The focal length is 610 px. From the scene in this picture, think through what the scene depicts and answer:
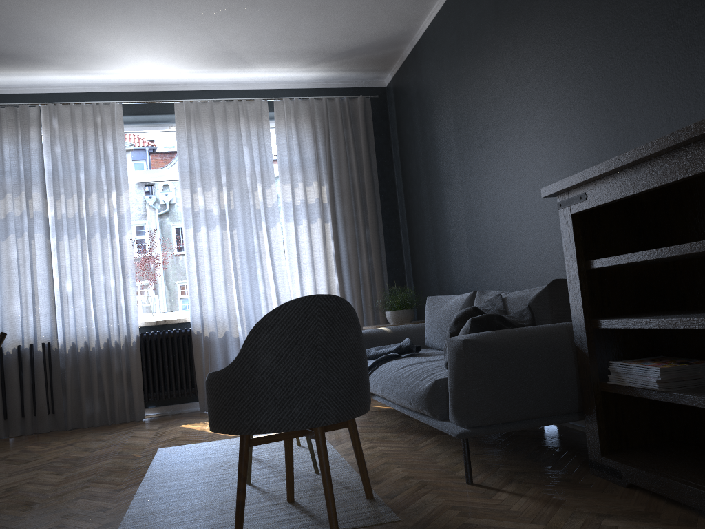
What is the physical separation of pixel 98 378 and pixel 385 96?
3.75 m

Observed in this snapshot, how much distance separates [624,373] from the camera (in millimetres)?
2241

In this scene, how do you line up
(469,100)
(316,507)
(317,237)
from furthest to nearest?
(317,237) → (469,100) → (316,507)

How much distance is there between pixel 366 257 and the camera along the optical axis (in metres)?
5.68

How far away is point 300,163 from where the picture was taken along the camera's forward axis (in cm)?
568

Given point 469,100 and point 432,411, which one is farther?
point 469,100

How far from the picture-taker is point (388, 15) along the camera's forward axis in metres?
4.74

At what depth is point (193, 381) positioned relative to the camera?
5492mm

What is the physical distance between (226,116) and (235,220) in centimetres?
96

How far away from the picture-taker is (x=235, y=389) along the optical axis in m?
2.12

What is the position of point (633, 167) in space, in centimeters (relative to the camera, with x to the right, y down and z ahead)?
(94, -36, 204)

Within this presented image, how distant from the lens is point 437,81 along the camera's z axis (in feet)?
15.7

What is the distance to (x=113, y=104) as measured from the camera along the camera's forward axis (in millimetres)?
5325

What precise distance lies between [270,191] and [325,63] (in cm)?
126

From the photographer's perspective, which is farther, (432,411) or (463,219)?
(463,219)

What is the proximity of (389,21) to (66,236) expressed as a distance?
323 centimetres

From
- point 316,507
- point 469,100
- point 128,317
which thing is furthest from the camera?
point 128,317

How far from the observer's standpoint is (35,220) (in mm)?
5195

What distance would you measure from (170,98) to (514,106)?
3394 mm

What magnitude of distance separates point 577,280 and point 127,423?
4.08 meters

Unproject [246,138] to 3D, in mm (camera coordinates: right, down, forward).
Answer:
(-965, -1236, 5573)

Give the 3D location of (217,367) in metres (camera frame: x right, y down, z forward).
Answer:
(-1.19, 0.82, 5.37)

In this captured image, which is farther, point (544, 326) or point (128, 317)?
point (128, 317)
